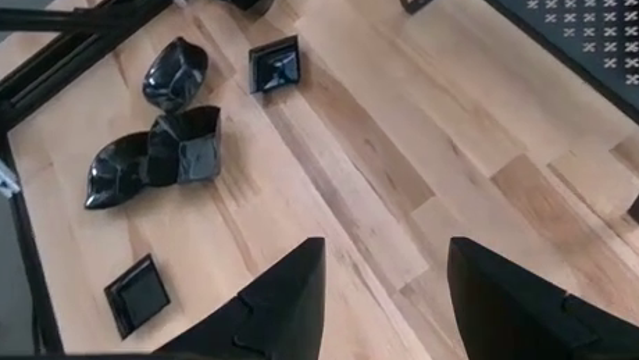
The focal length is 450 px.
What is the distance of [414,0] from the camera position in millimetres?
486

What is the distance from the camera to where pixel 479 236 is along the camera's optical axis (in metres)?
0.376

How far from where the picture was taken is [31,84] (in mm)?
664

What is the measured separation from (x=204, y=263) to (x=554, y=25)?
1.230 feet

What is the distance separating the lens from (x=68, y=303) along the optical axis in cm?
51.1

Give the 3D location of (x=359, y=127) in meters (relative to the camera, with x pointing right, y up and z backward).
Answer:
(0.041, 0.054, -0.457)

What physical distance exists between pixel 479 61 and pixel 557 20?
16.1 cm

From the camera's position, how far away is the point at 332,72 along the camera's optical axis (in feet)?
1.621

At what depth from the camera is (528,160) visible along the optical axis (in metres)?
0.383

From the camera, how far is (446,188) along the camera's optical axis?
0.402 metres

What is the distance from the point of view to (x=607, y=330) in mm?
59

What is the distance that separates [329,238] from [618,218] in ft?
0.802

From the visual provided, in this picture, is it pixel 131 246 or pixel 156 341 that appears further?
pixel 131 246

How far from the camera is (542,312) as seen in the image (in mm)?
65

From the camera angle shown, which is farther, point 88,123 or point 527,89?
point 88,123

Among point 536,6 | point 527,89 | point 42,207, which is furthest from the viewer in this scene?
point 42,207

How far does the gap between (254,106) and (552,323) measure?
47.8 centimetres

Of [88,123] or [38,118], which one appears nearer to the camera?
[88,123]

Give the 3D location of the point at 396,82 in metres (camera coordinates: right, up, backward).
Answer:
(0.080, 0.100, -0.460)

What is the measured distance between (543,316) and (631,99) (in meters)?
0.237

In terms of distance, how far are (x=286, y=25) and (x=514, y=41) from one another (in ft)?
0.861

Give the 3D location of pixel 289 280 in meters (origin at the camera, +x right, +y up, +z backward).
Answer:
(-0.005, -0.018, -0.081)

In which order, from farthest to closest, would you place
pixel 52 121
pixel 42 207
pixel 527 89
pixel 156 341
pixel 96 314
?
1. pixel 52 121
2. pixel 42 207
3. pixel 96 314
4. pixel 156 341
5. pixel 527 89
